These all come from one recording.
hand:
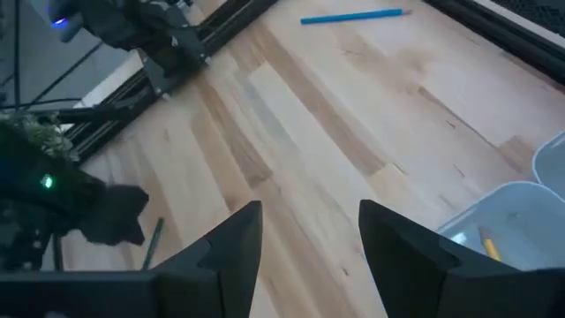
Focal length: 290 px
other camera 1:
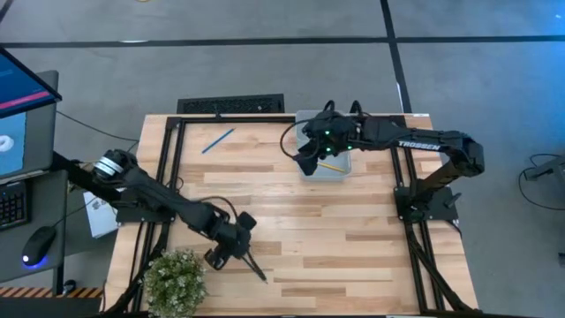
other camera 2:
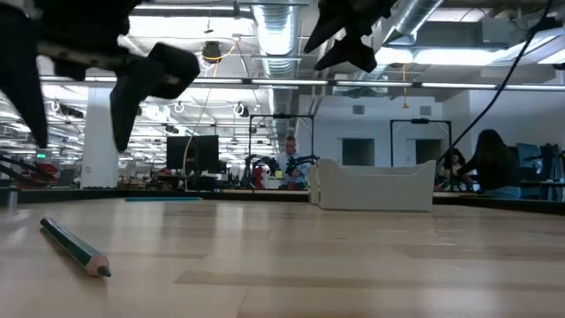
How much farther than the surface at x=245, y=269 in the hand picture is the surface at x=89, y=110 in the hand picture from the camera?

17 in

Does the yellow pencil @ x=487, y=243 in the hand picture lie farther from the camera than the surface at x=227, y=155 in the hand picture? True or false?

False

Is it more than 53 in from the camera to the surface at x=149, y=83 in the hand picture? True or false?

False

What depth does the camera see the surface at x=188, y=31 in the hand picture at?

21 in

